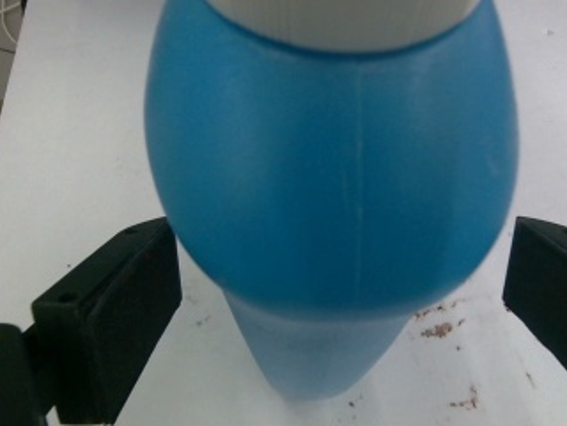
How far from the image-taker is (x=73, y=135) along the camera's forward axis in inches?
10.03

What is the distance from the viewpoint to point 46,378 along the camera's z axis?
0.064 m

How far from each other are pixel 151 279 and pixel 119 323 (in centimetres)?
1.4

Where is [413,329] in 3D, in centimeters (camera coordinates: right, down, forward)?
(6.6, 5.9, 19.0)

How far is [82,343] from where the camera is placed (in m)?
0.063

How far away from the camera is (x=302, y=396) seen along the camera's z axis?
0.576 feet

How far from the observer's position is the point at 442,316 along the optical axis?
0.632 ft

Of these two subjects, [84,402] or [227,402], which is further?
[227,402]

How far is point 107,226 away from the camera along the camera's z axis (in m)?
0.223

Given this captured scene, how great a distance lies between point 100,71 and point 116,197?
10.9 cm

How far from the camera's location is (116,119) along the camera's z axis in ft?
0.851

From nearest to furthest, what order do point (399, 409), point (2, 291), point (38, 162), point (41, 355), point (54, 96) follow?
point (41, 355) → point (399, 409) → point (2, 291) → point (38, 162) → point (54, 96)

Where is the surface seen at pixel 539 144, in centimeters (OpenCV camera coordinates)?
(16.9, -4.5, 24.3)

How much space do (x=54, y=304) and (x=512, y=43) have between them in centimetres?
34.5

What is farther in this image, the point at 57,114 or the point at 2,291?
the point at 57,114

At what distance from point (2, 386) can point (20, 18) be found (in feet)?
5.457

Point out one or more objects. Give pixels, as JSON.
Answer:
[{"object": "bottle", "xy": [330, 178]}]

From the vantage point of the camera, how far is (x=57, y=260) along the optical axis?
21.4 centimetres
